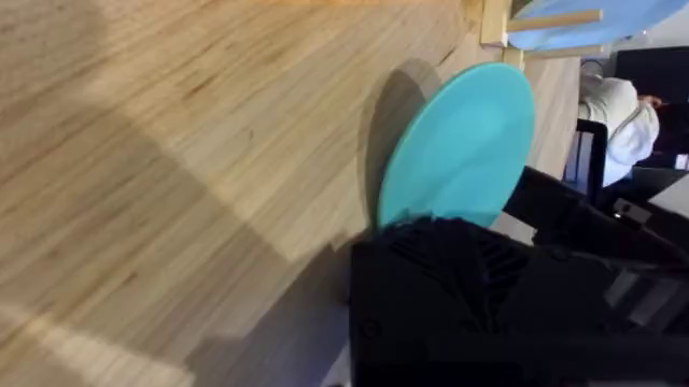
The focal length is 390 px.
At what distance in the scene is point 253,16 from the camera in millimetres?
114

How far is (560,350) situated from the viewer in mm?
106

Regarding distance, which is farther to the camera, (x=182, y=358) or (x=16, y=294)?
(x=182, y=358)

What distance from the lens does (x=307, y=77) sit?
0.136 m

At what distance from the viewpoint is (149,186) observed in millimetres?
94

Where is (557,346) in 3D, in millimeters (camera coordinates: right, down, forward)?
(59, 41, 107)

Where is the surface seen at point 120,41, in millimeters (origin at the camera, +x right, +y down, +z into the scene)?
(-48, -34, 85)

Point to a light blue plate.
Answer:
(607, 10)

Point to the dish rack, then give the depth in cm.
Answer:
(538,26), 26.8 cm

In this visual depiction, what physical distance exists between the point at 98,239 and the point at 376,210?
119 mm

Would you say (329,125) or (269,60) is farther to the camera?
(329,125)

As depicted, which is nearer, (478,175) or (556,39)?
(478,175)

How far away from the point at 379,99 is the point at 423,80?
0.049 metres

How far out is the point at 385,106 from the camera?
181 millimetres

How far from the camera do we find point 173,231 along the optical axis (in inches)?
3.94

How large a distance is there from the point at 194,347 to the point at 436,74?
0.616 ft

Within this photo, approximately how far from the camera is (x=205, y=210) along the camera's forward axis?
0.352 feet

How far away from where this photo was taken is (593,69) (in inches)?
79.59

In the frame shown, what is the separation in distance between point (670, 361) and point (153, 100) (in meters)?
0.147
